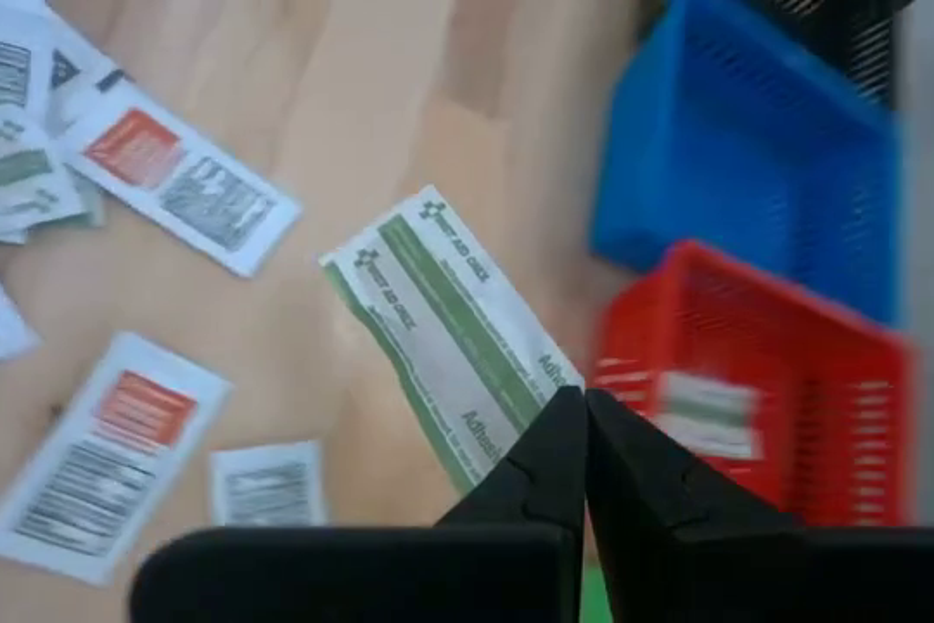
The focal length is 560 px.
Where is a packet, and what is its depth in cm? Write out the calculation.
Pixel: (70, 516)
Opposite edges: (55, 432), (157, 503)
Size in pixels = √((157 − 55)² + (503 − 432)²) = 124 px
Actual size ≈ 3.3 cm
Depth = focal length × actual size / size in pixels = 560 × 3.3 / 124 = 14.9 cm
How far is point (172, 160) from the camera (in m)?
0.18
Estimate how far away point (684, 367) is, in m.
0.26
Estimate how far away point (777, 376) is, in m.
0.29
